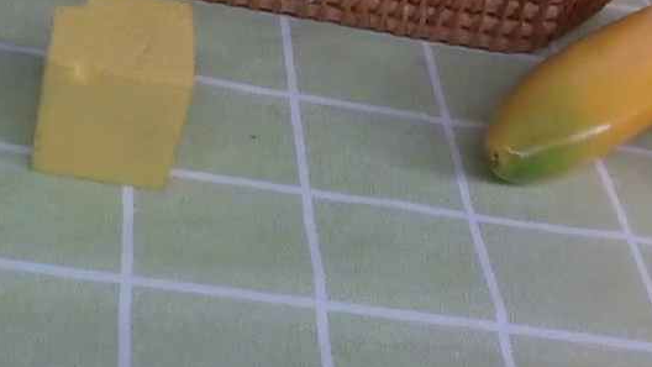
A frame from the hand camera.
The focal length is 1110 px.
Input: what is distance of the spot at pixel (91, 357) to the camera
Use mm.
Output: 241 millimeters.
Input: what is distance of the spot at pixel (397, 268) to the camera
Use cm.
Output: 29.8 centimeters.
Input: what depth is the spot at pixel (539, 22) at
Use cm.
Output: 35.4 centimeters.
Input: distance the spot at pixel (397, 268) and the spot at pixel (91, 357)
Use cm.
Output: 9.2 centimeters.
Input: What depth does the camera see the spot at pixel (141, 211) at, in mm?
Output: 279 millimeters.
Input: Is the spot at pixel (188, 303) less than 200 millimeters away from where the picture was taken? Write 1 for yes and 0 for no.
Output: 0
